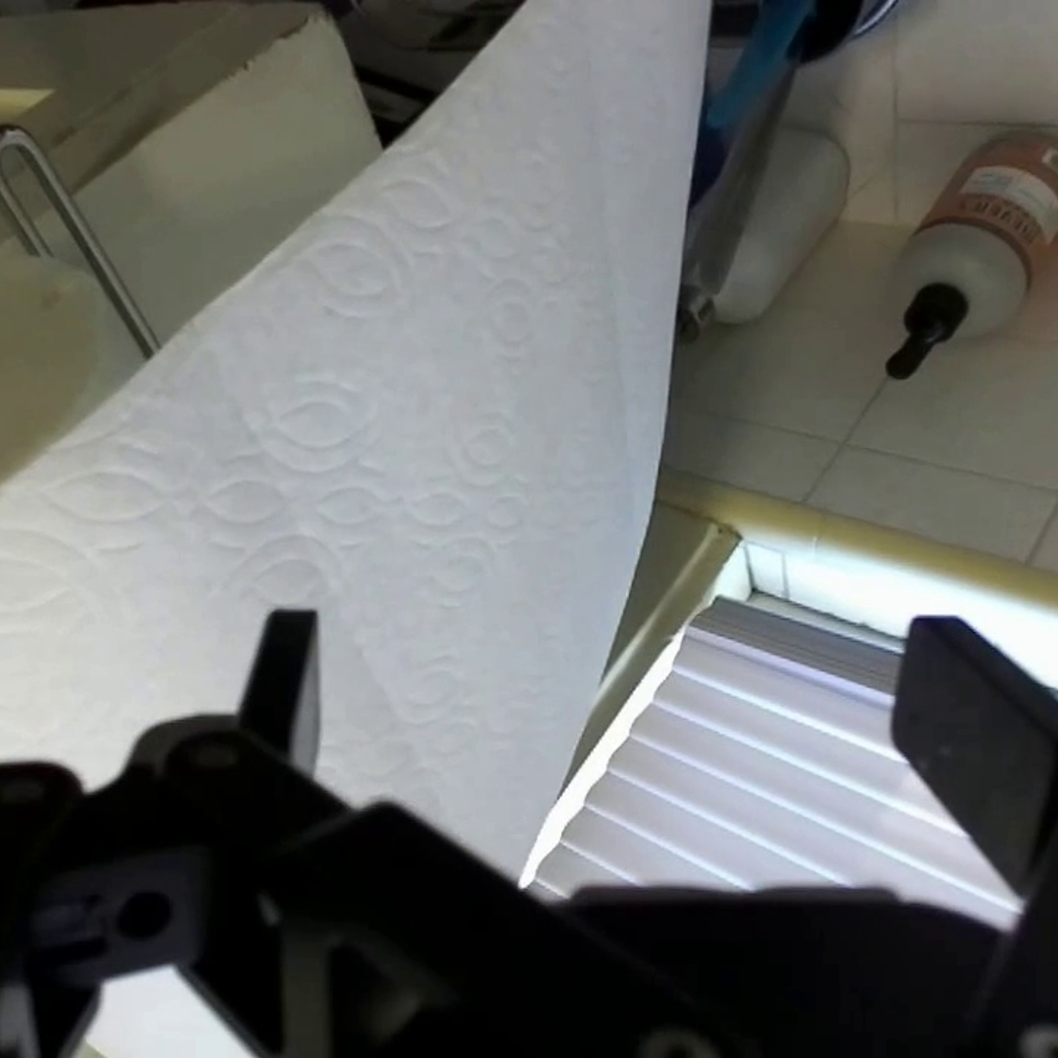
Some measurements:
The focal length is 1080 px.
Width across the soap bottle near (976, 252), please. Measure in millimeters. Approx. 65 mm.
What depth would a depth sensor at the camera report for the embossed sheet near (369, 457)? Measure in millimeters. Approx. 267 mm.
